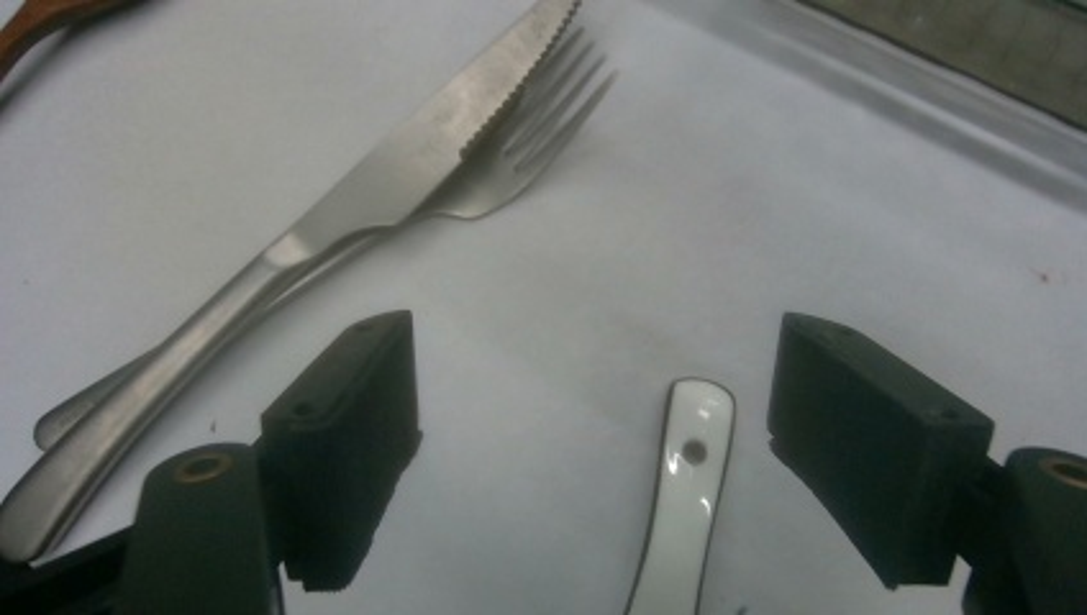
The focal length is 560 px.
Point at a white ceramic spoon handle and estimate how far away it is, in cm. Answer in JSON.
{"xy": [688, 500], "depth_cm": 14.3}
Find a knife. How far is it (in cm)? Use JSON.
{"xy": [385, 165], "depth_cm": 15.6}
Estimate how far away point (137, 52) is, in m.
0.190
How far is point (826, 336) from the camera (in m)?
0.085
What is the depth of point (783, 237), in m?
0.157
